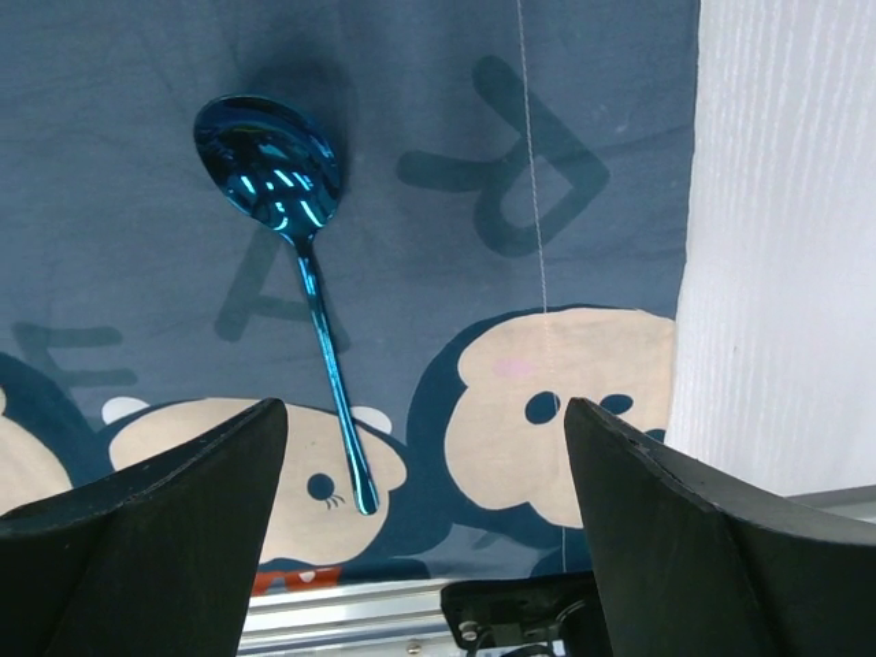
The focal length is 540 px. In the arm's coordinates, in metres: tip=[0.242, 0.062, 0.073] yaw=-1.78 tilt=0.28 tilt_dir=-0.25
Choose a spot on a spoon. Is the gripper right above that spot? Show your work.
Spoon: at (308, 274)
Where the gripper would land: (424, 296)
Offset right in the picture ≈ -0.041 m
Offset up in the picture ≈ 0.011 m
Picture right, in the arm's axes = (cos(yaw), sin(yaw)) = (cos(-1.78), sin(-1.78)) = (-0.208, -0.978)
Picture up, in the arm's axes = (-sin(yaw), cos(yaw)) = (0.978, -0.208)
Move = offset right * picture right + offset up * picture up = -0.041 * (-0.208, -0.978) + 0.011 * (0.978, -0.208) = (0.019, 0.038) m
Target = tip + move = (0.242, 0.062) + (0.019, 0.038) = (0.261, 0.100) m
Distance to move = sqrt(0.019^2 + 0.038^2) = 0.042 m
Lined up (within 0.02 m)? 0.042 >= 0.02, so no
